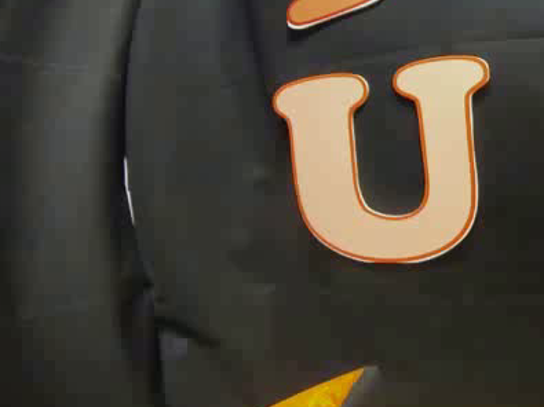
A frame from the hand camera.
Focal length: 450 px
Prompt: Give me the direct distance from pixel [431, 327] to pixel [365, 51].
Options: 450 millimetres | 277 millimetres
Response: 450 millimetres

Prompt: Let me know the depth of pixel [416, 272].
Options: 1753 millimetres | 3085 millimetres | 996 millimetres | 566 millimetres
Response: 566 millimetres

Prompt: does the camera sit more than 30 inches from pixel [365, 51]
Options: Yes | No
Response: No

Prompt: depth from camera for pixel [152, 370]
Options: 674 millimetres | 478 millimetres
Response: 674 millimetres

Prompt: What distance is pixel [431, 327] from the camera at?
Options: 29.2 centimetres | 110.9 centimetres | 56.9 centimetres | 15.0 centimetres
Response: 56.9 centimetres

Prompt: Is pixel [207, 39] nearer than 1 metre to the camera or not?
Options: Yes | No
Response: Yes

